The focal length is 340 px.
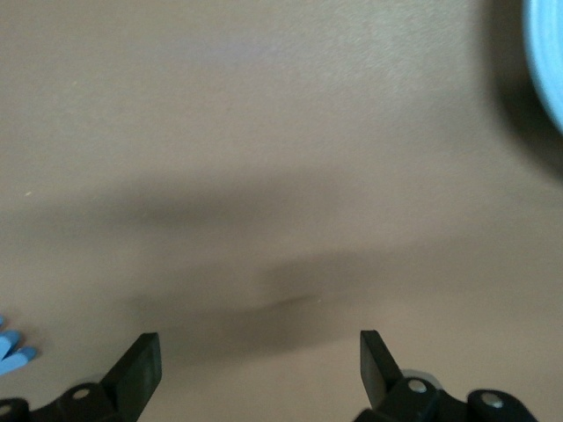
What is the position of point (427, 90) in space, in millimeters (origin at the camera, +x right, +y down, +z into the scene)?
(77, -66, 181)

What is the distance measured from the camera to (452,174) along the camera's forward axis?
19.3 centimetres

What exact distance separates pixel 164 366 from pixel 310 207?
14.8cm

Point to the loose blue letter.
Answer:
[12,360]

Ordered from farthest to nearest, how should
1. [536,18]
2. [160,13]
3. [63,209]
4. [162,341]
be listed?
1. [162,341]
2. [63,209]
3. [160,13]
4. [536,18]

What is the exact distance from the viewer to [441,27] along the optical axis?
173mm

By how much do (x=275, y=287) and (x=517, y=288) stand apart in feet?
0.499

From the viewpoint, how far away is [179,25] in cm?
17.5

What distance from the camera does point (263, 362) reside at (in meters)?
0.229

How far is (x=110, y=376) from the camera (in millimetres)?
114

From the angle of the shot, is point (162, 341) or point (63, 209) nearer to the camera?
point (63, 209)

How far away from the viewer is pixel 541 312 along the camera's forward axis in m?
0.216

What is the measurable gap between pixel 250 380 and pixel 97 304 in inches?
4.47

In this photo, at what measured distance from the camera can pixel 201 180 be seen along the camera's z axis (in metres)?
0.196

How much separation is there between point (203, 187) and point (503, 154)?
171 millimetres

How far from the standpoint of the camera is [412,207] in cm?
19.9

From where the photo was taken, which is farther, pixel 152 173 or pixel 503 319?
pixel 503 319

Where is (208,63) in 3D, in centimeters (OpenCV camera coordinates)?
(-3.9, -7.9, 18.0)
